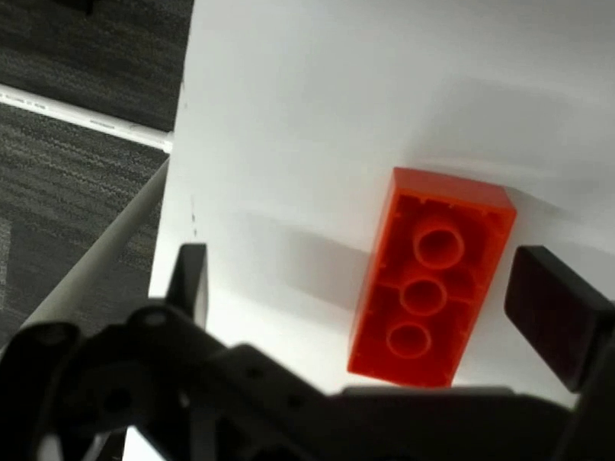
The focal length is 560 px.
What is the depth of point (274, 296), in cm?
21.1
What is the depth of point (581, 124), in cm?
16.3
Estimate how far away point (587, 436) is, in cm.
7.4
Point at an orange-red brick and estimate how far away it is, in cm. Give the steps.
Pixel: (427, 291)
Edges: (370, 265), (485, 296)
Apparent span = √((485 − 370)² + (296 − 265)²) = 119 px
Physical span ≈ 3.4 cm
Depth = focal length × physical span / apparent span = 560 × 3.4 / 119 = 16.0 cm
